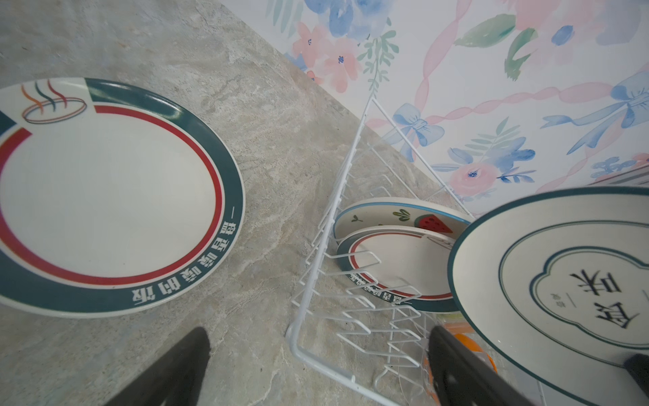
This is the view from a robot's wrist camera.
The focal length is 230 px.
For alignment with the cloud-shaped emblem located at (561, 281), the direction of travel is right.
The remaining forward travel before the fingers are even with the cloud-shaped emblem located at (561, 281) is 6.8 cm.
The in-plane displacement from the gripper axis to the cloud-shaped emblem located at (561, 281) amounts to 18.6 cm to the right and 3.6 cm down.
